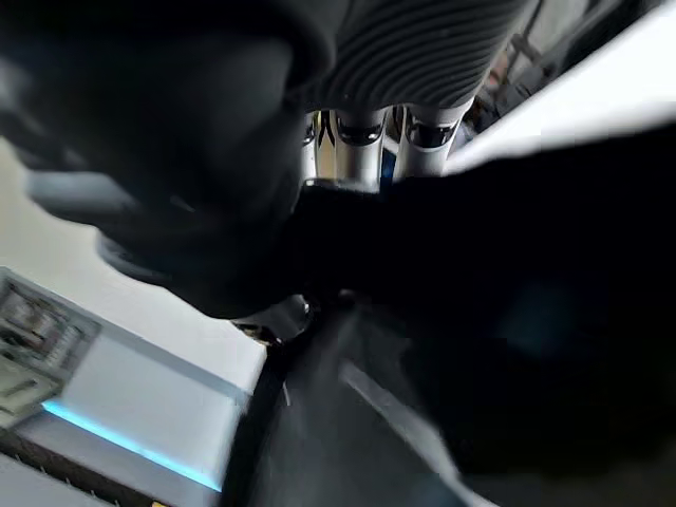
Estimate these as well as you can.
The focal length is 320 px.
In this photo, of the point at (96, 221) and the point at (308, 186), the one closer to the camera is the point at (96, 221).
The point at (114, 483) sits 25.5 inches from the camera.
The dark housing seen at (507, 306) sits 2.6 inches from the camera.
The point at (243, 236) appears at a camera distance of 2.7 inches.
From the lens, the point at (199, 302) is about 3.4 inches away.
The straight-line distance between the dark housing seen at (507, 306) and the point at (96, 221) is 3.3 inches.
